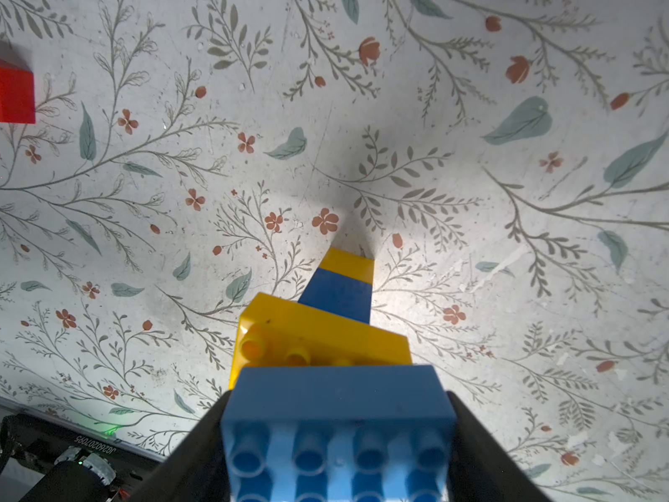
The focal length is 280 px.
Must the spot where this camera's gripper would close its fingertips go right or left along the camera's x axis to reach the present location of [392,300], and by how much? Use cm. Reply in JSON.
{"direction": "right", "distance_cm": 3.7}

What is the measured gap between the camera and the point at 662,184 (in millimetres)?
145

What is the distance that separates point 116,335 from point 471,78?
32.5cm

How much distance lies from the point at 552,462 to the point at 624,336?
10.9 cm

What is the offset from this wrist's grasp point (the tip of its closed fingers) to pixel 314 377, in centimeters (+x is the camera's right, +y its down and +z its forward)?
(-0.9, -1.8, -2.0)

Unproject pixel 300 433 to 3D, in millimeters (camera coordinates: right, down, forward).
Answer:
(-8, 40, 67)

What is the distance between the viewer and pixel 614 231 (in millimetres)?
157

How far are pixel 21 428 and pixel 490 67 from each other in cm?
51.4

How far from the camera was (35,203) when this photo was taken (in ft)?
0.74

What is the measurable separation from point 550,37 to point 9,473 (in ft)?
2.01

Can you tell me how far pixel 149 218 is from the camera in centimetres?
21.1

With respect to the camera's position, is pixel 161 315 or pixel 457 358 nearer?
pixel 457 358

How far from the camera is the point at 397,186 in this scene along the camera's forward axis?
0.17 m

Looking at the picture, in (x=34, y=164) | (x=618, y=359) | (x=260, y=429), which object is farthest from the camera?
(x=34, y=164)

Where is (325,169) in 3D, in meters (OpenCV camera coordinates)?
(-0.006, -0.048, 0.176)

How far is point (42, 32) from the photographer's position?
0.596 feet

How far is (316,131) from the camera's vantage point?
17.0 cm

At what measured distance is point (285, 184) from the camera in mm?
184

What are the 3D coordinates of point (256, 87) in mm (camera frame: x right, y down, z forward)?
(-47, -91, 168)

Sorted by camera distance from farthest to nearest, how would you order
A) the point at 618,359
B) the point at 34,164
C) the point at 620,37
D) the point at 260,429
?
1. the point at 34,164
2. the point at 618,359
3. the point at 620,37
4. the point at 260,429

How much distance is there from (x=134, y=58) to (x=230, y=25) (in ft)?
0.22

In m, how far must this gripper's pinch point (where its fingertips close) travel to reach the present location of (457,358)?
0.14

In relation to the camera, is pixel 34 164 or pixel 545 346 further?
pixel 34 164

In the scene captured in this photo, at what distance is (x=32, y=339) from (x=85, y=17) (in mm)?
270

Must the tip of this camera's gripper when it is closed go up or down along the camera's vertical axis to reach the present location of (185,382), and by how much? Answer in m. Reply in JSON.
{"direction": "down", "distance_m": 0.061}

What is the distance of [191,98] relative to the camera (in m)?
0.18

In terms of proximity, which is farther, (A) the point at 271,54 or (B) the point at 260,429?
(A) the point at 271,54
